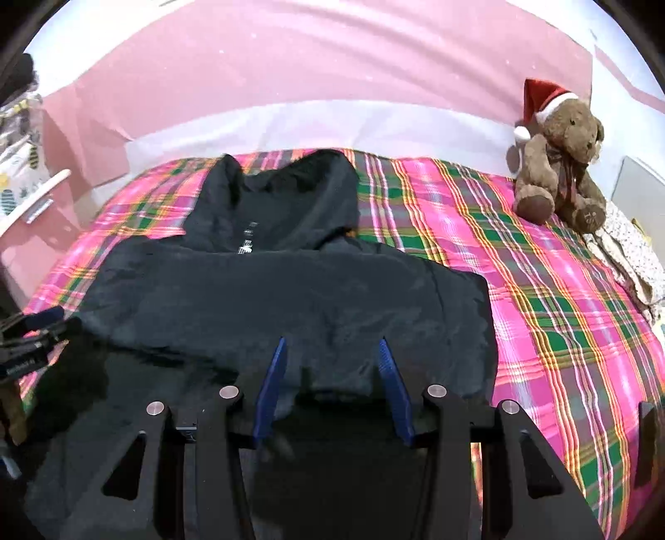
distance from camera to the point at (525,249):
40.3 cm.
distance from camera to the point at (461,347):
19.0 cm.
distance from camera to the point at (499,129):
55.3 cm.
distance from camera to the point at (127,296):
23.5 cm.
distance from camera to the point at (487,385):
17.7 cm.
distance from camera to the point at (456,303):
21.8 cm.
